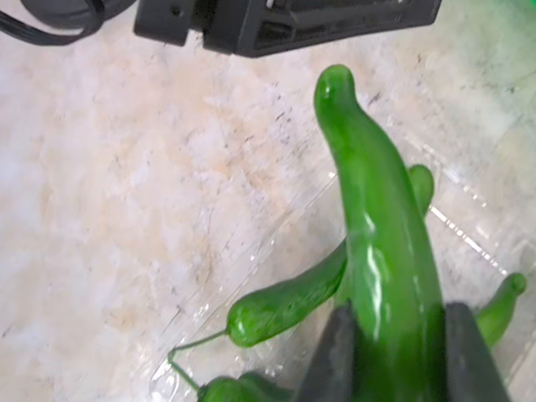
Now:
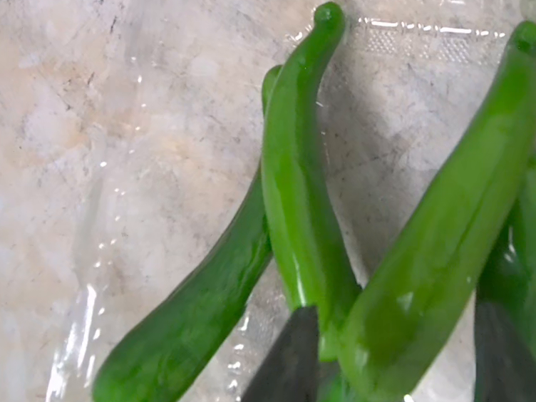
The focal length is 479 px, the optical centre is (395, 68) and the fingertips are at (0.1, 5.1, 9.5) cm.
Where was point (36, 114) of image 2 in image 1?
[201, 136]
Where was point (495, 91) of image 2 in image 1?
[492, 302]
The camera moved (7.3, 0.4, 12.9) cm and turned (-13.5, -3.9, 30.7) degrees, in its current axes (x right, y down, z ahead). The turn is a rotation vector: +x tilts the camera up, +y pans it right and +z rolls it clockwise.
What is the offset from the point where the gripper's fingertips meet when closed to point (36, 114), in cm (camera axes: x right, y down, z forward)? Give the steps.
Same point in image 1: (201, 136)
Lens distortion: small
Corrected for the turn = (201, 136) rotated by (13.5, 3.9, -30.7) degrees = (271, 104)
Shift in x = 271 - 36 = 235 px
Pixels from centre = 271 - 395 = -124 px
Depth = (focal length * move right - pixels from centre * move ahead) / shift = (479 * 7.3 - (-124) * 12.9) / 235 = (3496.7 - (-1599.6)) / 235 = 5096.3 / 235 = 21.7 cm
Right of the camera = (x - centre x) * depth / focal length = (36 - 395) * 21.7 / 479 = -16.3 cm
Down from the camera = (y - centre y) * depth / focal length = (114 - 68) * 21.7 / 479 = 2.1 cm
Offset = (right, down, depth) - fingertips = (-16.3, 2.1, 21.7) - (0.1, 5.1, 9.5) = (-16.4, -3.0, 12.2) cm
Would the fingertips close on that exact spot? no
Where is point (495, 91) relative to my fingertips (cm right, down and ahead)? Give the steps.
Same point in image 1: (492, 302)
Lens distortion: small, but non-square pixels can throw off triangulation
Estimated depth ≈ 11.6 cm
Right of the camera = (x - centre x) * depth / focal length = (495 - 395) * 11.6 / 479 = 2.4 cm
Down from the camera = (y - centre y) * depth / focal length = (91 - 68) * 11.6 / 479 = 0.6 cm
Offset = (right, down, depth) - fingertips = (2.4, 0.6, 11.6) - (0.1, 5.1, 9.5) = (2.3, -4.5, 2.1) cm
Would the fingertips close on that exact spot? no
